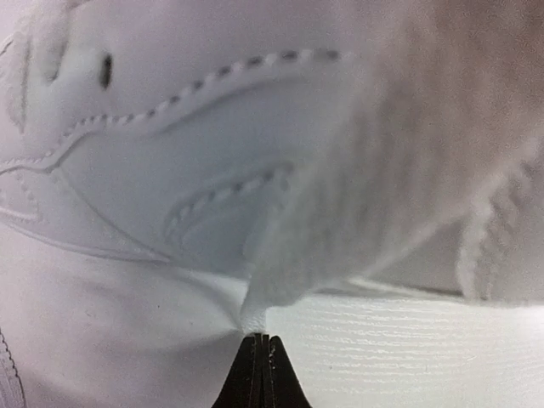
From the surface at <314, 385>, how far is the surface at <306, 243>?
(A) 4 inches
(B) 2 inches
(B)
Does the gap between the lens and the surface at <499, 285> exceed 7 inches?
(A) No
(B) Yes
(A)
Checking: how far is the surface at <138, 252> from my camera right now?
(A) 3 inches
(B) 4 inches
(B)
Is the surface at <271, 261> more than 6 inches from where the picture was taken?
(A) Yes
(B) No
(B)
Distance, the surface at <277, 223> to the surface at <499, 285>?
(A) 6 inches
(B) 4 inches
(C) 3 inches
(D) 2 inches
(B)
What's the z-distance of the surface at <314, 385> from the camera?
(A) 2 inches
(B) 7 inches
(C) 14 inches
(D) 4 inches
(D)
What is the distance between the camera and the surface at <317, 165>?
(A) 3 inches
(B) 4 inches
(B)
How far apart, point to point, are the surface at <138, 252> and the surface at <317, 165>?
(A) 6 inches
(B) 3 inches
(B)
